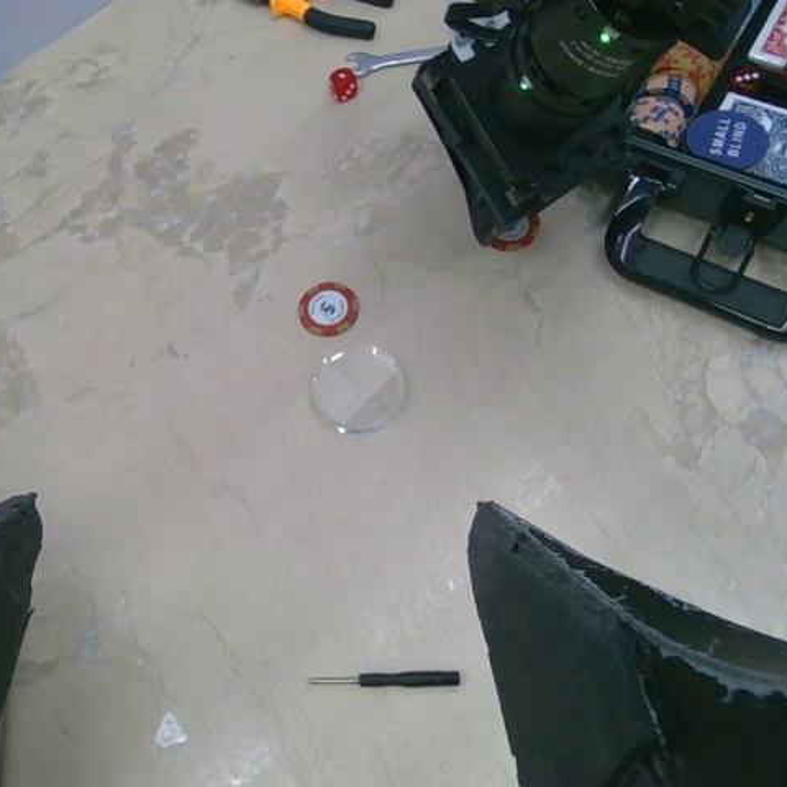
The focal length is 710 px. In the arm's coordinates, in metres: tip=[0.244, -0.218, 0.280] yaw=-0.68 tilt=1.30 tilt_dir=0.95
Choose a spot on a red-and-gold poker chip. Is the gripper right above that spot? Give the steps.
Red-and-gold poker chip: at (327, 310)
Going straight down, the gripper lands at: (363, 653)
Offset right in the image ≈ -0.014 m
Offset up in the image ≈ 0.215 m
Image right, in the arm's axes = (cos(yaw), sin(yaw)) = (cos(-0.68), sin(-0.68)) = (0.778, -0.629)
Image up, in the arm's axes = (-sin(yaw), cos(yaw)) = (0.629, 0.778)
Move = offset right * image right + offset up * image up = -0.014 * (0.778, -0.629) + 0.215 * (0.629, 0.778) = (0.124, 0.176) m
Target = tip + move = (0.244, -0.218) + (0.124, 0.176) = (0.368, -0.042) m
Distance to move = sqrt(0.124^2 + 0.176^2) = 0.215 m
Lined up (within 0.02 m)? 0.215 >= 0.02, so no
